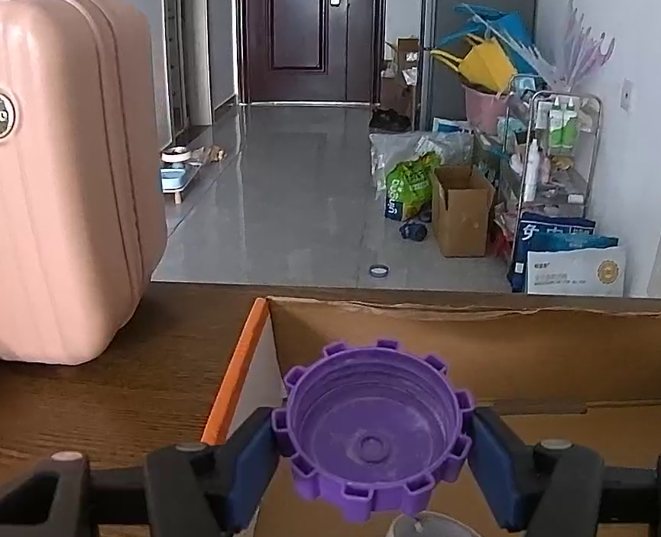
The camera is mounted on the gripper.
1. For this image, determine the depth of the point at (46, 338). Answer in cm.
Roughly 33.1 cm from the viewpoint.
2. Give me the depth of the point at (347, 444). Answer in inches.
Estimated at 5.6 in.
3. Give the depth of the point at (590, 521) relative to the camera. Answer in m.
The point at (590, 521) sits about 0.071 m away.
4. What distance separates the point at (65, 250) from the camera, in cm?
The point at (65, 250) sits about 30.1 cm away.
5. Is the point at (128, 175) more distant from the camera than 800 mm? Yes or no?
no
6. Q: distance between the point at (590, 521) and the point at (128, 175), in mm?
Roughly 339 mm.
